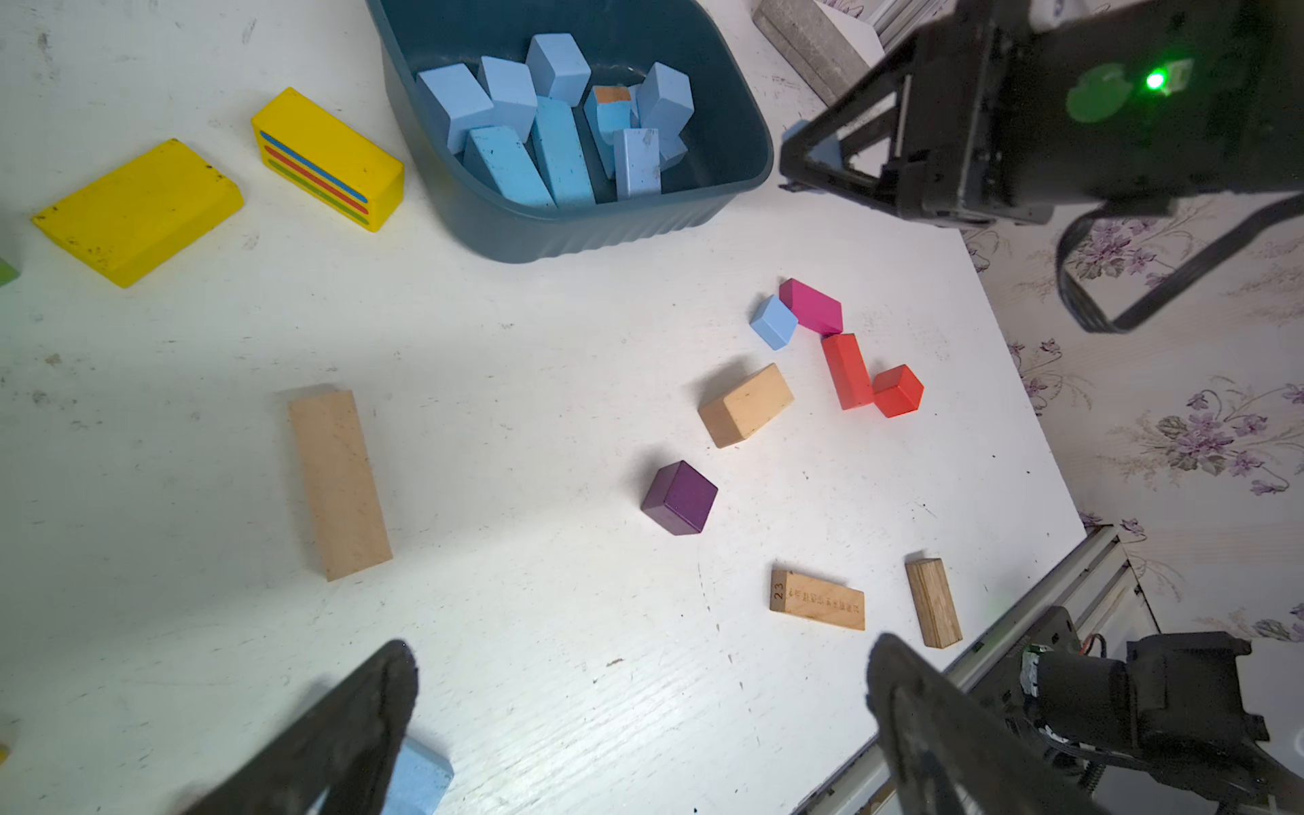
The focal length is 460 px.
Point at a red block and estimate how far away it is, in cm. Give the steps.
Position in the image: (844, 358)
Opposite edges: (837, 335), (860, 406)
Span in the image = √((860 − 837)² + (406 − 335)²) = 75 px
Physical span ≈ 6.0 cm
Distance from the camera = focal length × physical span ÷ span in the image = 460 × 6.0 ÷ 75 = 36.8 cm
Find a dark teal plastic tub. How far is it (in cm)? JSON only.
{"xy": [631, 35], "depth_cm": 33.9}
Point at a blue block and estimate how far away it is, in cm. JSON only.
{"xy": [554, 134], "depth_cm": 30.3}
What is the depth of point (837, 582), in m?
0.339
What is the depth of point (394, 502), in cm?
21.8
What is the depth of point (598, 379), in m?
0.288
